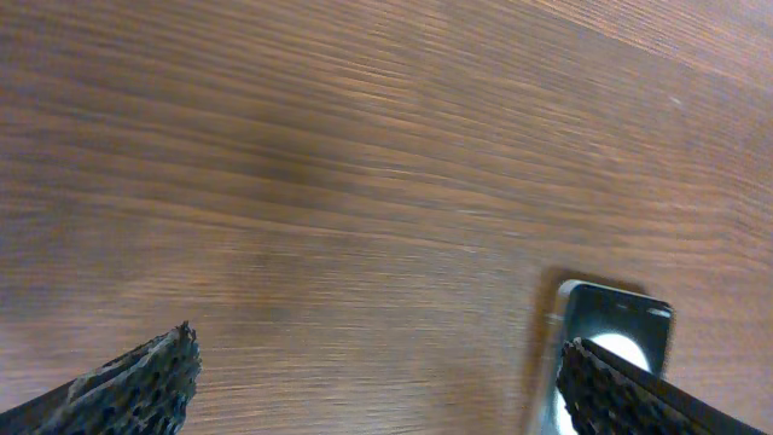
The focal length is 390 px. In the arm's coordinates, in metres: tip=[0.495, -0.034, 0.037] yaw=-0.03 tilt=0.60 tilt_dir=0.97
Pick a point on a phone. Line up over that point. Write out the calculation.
Phone: pixel (605, 314)
Where the gripper would land: (339, 319)
Offset right in the image ≈ 0.120 m
Offset up in the image ≈ -0.005 m
Image right, in the arm's axes = (cos(yaw), sin(yaw)) = (cos(-0.03), sin(-0.03)) = (1.000, -0.030)
Image up, in the arm's axes = (-sin(yaw), cos(yaw)) = (0.030, 1.000)
Move = offset right · image right + offset up · image up = 0.120 · (1.000, -0.030) + (-0.005) · (0.030, 1.000) = (0.120, -0.009) m
New position = tip + move = (0.495, -0.034) + (0.120, -0.009) = (0.615, -0.043) m
Distance to move = √(0.120² + (-0.009)²) = 0.120 m
Lined up already (within 0.02 m)? 0.120 ≥ 0.02, so no
